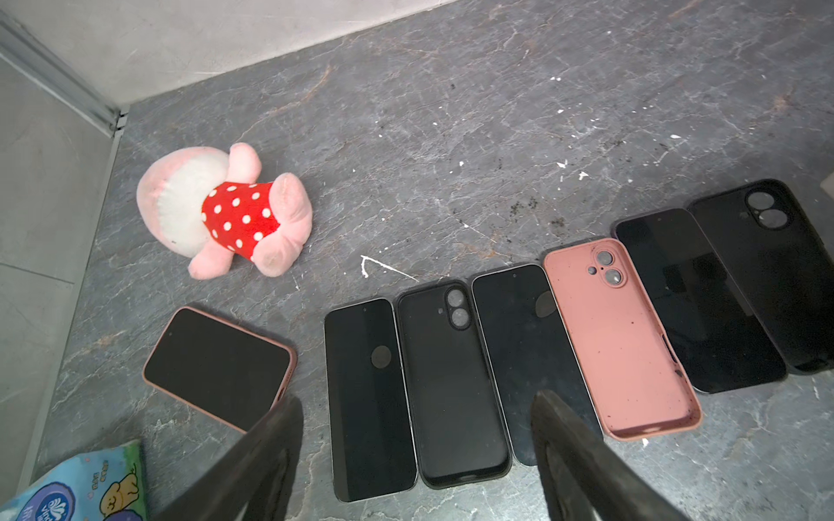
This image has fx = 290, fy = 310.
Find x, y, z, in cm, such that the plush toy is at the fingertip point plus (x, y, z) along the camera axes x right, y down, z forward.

-19.7, -8.3, 19.1

